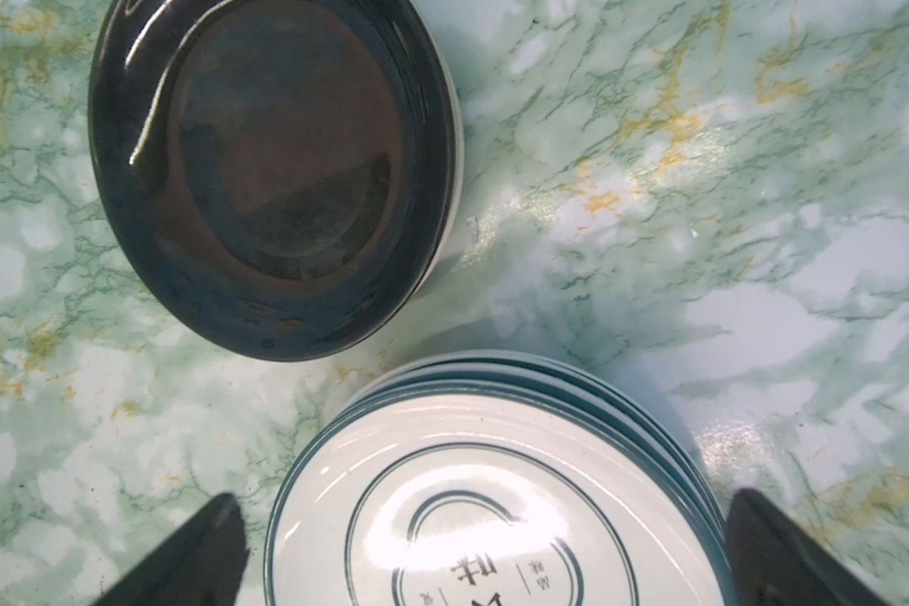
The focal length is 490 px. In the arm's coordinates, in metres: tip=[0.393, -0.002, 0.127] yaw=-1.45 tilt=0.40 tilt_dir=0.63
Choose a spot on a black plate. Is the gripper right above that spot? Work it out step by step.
Black plate: pixel (273, 126)
Where the gripper would land: (526, 353)
Error right in the picture ≈ -0.098 m
Error up in the picture ≈ 0.078 m
Picture right, in the arm's axes = (cos(yaw), sin(yaw)) = (cos(-1.45), sin(-1.45)) = (0.121, -0.993)
Picture up, in the arm's axes = (-sin(yaw), cos(yaw)) = (0.993, 0.121)
Move = error right × picture right + error up × picture up = -0.098 × (0.121, -0.993) + 0.078 × (0.993, 0.121) = (0.066, 0.107) m
New position = tip + move = (0.393, -0.002) + (0.066, 0.107) = (0.459, 0.105) m
Distance to move = √(0.066² + 0.107²) = 0.126 m
Lined up (within 0.02 m)? 0.126 ≥ 0.02, so no
